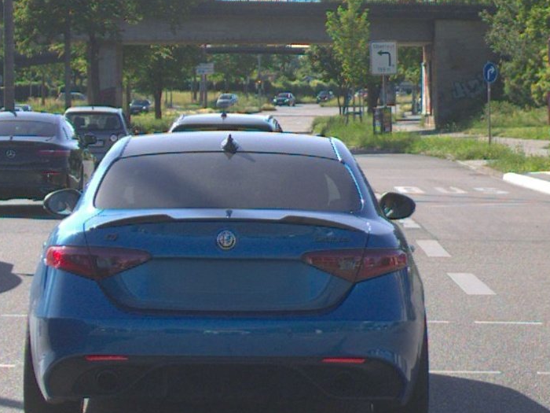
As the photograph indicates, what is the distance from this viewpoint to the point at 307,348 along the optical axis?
1140 cm

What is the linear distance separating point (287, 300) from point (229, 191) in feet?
2.21

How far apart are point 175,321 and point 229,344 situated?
0.84ft

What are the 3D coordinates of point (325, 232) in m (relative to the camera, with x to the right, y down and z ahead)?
(0.22, 0.11, 11.60)

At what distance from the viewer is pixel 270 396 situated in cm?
1139

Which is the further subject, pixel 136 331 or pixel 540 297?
pixel 540 297

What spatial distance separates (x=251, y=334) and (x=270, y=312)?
0.13 meters

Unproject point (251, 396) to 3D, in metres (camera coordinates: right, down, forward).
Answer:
(-0.10, 0.80, 11.39)

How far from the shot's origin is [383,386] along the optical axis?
11.3 meters

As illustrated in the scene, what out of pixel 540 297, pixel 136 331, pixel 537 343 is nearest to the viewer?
pixel 136 331

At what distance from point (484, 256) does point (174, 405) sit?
17.8 m

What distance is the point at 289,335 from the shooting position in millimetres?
11432

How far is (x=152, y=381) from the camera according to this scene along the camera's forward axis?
11349 millimetres

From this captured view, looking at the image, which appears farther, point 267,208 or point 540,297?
point 540,297

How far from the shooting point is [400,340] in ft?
37.6

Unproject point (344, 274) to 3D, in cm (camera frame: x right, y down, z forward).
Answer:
(30, 29, 1150)

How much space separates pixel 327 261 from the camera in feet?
37.6

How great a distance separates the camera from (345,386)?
11357 mm

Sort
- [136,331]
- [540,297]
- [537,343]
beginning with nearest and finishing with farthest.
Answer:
1. [136,331]
2. [537,343]
3. [540,297]

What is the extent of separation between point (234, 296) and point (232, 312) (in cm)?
11

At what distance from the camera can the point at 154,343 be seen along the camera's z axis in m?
11.4

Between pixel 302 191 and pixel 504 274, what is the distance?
14273mm
